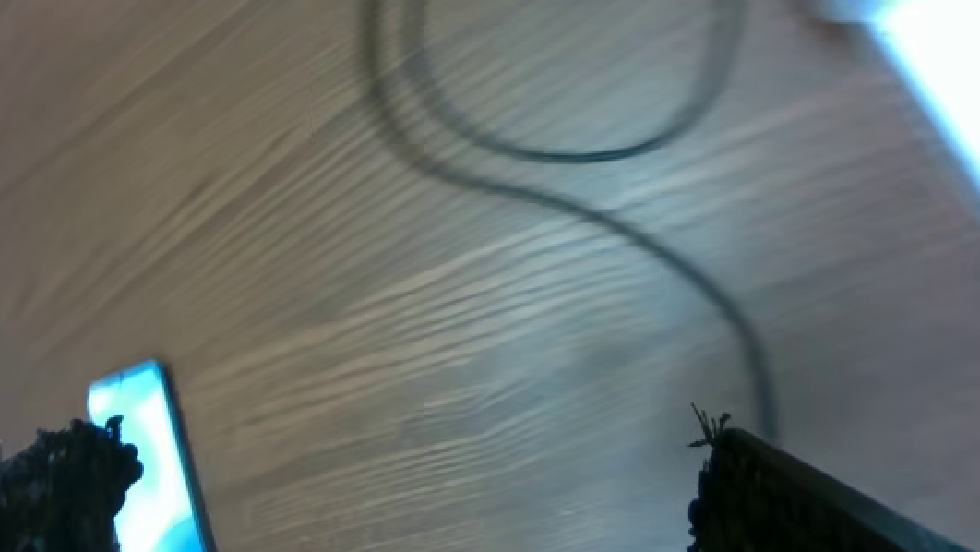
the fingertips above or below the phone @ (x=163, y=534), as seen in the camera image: above
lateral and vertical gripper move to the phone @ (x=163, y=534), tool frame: left 0.170 m; down 0.269 m
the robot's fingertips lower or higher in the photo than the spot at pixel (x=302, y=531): higher
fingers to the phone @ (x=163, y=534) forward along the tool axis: 0.201 m
